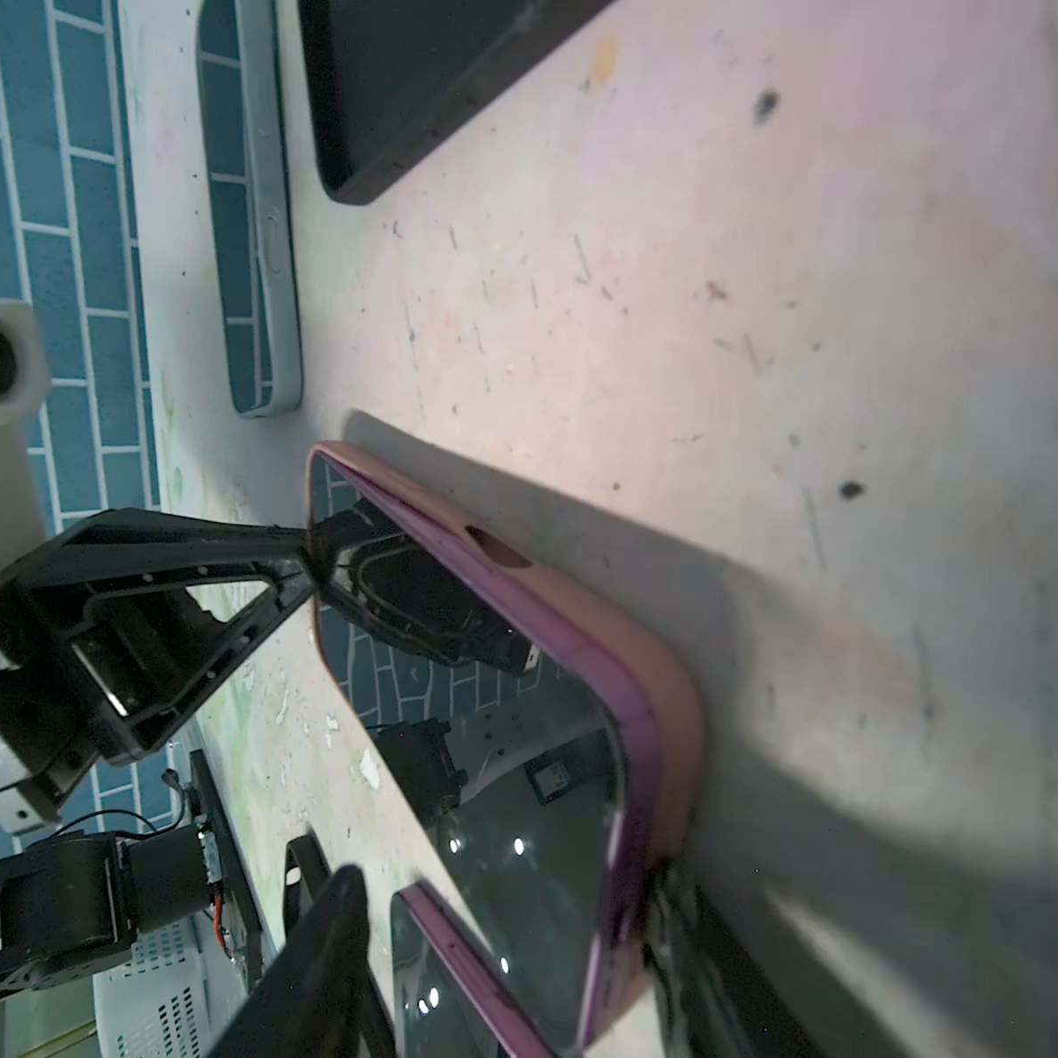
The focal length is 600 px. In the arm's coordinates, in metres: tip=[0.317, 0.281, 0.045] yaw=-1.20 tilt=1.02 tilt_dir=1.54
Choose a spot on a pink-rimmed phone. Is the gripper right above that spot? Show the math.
Pink-rimmed phone: pixel (526, 707)
Going straight down, the gripper lands at: (551, 865)
Error right in the picture: about -0.006 m
Error up in the picture: about 0.024 m
Picture right, in the arm's axes = (cos(yaw), sin(yaw)) = (cos(-1.20), sin(-1.20)) = (0.362, -0.932)
Picture up, in the arm's axes = (-sin(yaw), cos(yaw)) = (0.932, 0.362)
Move = error right * picture right + error up * picture up = -0.006 * (0.362, -0.932) + 0.024 * (0.932, 0.362) = (0.020, 0.014) m
Target = tip + move = (0.317, 0.281) + (0.020, 0.014) = (0.337, 0.295) m
Length of the move = sqrt(0.020^2 + 0.014^2) = 0.024 m
Lined up (within 0.02 m)? 0.024 >= 0.02, so no
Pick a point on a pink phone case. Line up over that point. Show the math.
Pink phone case: pixel (585, 633)
Going straight down, the gripper lands at: (551, 865)
Error right in the picture: about 0.005 m
Error up in the picture: about 0.038 m
Picture right, in the arm's axes = (cos(yaw), sin(yaw)) = (cos(-1.20), sin(-1.20)) = (0.362, -0.932)
Picture up, in the arm's axes = (-sin(yaw), cos(yaw)) = (0.932, 0.362)
Move = error right * picture right + error up * picture up = 0.005 * (0.362, -0.932) + 0.038 * (0.932, 0.362) = (0.037, 0.009) m
Target = tip + move = (0.317, 0.281) + (0.037, 0.009) = (0.354, 0.290) m
Length of the move = sqrt(0.037^2 + 0.009^2) = 0.038 m
Lined up before moving (within 0.02 m)? 0.038 >= 0.02, so no
